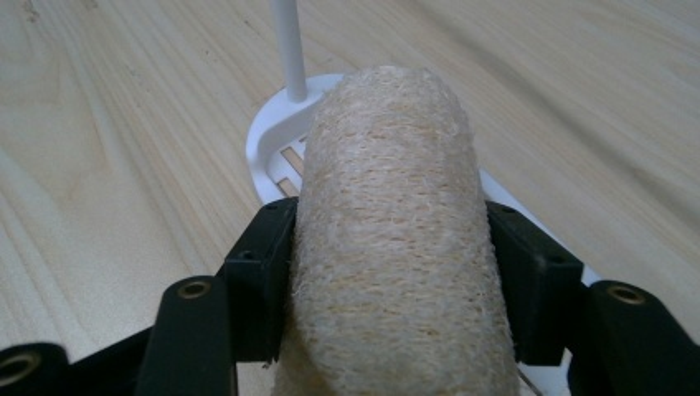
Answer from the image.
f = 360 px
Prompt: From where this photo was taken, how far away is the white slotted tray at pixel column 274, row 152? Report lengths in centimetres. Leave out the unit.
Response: 13.7

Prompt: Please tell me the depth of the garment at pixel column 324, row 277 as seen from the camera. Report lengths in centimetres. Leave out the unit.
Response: no garment in this image

